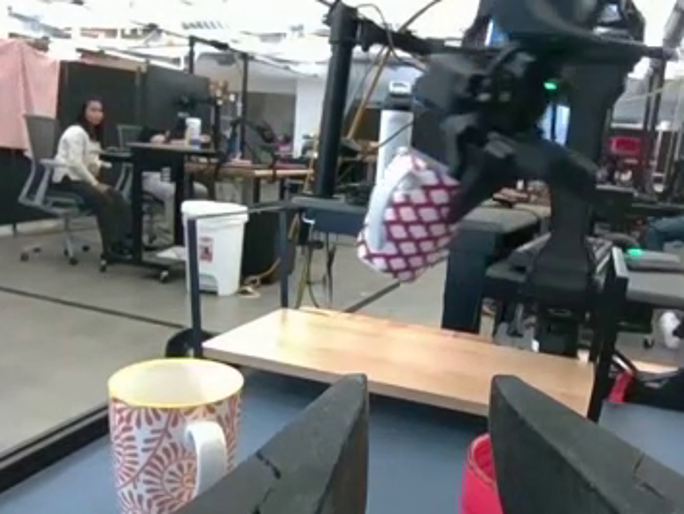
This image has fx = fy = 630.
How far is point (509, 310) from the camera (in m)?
1.193
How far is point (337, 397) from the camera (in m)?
0.096
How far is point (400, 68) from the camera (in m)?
1.407
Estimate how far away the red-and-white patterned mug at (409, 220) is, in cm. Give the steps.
Actual size ≈ 10.6 cm
Endpoints: (391, 276), (430, 158)
Apparent size = √((430 - 391)² + (276 - 158)²) = 124 px
Depth = focal length × actual size / apparent size = 630 × 10.6 / 124 = 53.9 cm
